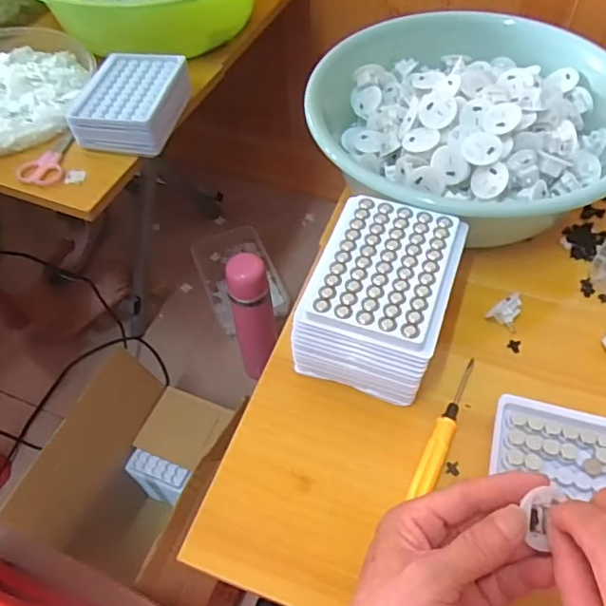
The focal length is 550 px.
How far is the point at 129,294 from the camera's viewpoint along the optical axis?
37.42 inches

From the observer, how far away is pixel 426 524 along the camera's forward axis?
0.31 m

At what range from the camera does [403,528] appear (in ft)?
1.00

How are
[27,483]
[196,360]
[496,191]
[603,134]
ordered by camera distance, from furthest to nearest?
[196,360] → [27,483] → [603,134] → [496,191]

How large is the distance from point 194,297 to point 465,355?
2.333ft

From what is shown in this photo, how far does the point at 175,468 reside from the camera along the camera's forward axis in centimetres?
75.0

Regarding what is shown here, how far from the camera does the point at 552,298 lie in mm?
475

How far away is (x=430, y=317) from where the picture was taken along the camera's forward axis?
366mm

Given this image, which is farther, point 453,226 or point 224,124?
point 224,124

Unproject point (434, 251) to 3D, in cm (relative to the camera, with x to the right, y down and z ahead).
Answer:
(9.5, -3.8, 39.7)

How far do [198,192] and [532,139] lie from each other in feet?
2.44

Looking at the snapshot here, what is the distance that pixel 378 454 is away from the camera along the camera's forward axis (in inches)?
15.85

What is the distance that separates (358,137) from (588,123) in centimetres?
21.8

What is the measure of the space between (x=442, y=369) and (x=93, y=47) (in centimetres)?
54.6

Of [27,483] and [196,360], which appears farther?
[196,360]

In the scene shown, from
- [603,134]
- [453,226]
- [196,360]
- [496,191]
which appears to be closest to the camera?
[453,226]

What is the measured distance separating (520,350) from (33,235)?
0.64 meters

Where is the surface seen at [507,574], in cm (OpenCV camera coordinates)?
(11.5, 15.2, 30.7)

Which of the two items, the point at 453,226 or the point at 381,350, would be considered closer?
the point at 381,350

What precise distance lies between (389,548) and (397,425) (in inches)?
4.98

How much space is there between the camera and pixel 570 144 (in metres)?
0.46

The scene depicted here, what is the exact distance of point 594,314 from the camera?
0.46 m

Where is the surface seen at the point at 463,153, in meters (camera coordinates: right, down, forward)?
(0.134, -0.125, 0.456)
